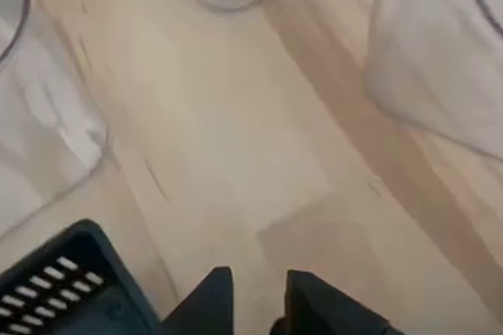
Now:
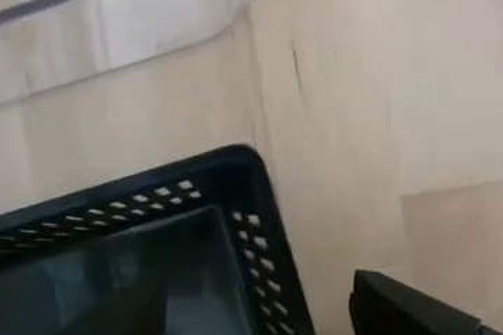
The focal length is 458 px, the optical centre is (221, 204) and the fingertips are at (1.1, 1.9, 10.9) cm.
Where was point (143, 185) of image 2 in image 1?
[24, 268]
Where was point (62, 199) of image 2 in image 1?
out of view
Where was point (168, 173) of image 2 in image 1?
[40, 254]
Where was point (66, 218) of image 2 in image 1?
out of view
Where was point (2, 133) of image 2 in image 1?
out of view
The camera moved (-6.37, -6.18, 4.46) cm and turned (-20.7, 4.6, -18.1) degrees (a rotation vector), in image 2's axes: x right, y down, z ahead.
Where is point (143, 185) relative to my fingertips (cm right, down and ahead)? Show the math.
Same point in image 1: (24, 268)
Lens distortion: small
Without the rotation = (24, 268) rotated by (20.7, -4.6, 18.1) degrees = (-14, 25)
Parallax in y = 25 - 185 = -160 px
Pixels from centre = 25 - 204 = -179 px
Depth = (focal length · move down - pixels from centre · move ahead) / parallax = (458 · (-6.18) - (-179) · 4.46) / (-160) = (-2830.44 - (-798.34)) / (-160) = -2032.1 / (-160) = 12.7 cm
Right of the camera = (x - centre x) · depth / focal length = (143 - 221) · 12.7 / 458 = -2.2 cm
Down from the camera = (y - centre y) · depth / focal length = (185 - 204) · 12.7 / 458 = -0.5 cm
Offset = (right, down, depth) - fingertips = (-2.2, -0.5, 12.7) - (1.1, 1.9, 10.9) = (-3.3, -2.4, 1.8) cm
Would the fingertips close on that exact spot? no
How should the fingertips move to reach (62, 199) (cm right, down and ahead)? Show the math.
Same point in image 1: out of view, so can't triangulate
Estimated depth ≈ 12.4 cm
Right of the camera = (x - centre x) · depth / focal length = (62 - 221) · 12.4 / 458 = -4.3 cm
Down from the camera = (y - centre y) · depth / focal length = (199 - 204) · 12.4 / 458 = -0.1 cm
Offset = (right, down, depth) - fingertips = (-4.3, -0.1, 12.4) - (1.1, 1.9, 10.9) = (-5.4, -2.0, 1.5) cm
Would the fingertips close on that exact spot? no
